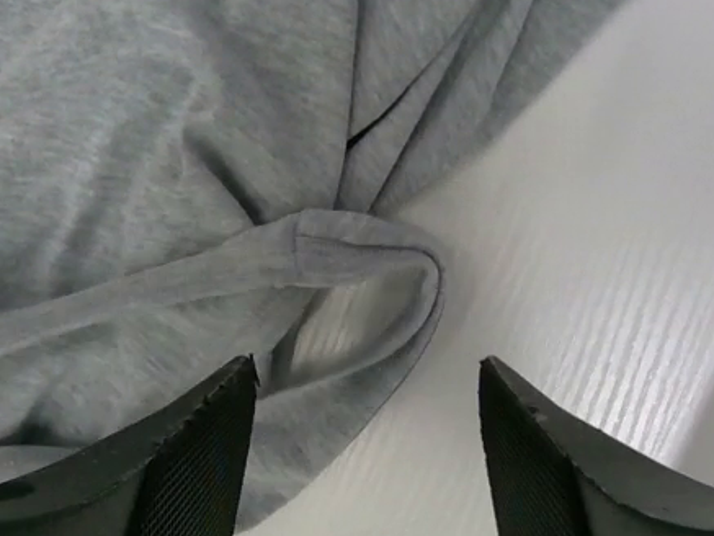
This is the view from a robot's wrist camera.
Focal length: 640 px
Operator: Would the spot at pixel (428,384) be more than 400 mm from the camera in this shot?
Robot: No.
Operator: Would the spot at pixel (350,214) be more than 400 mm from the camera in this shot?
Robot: No.
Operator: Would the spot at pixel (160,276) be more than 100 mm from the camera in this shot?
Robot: Yes.
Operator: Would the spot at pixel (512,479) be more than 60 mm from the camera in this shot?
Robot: Yes.
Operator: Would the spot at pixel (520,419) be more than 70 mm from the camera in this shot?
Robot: Yes.
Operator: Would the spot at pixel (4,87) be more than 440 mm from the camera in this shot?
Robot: No.
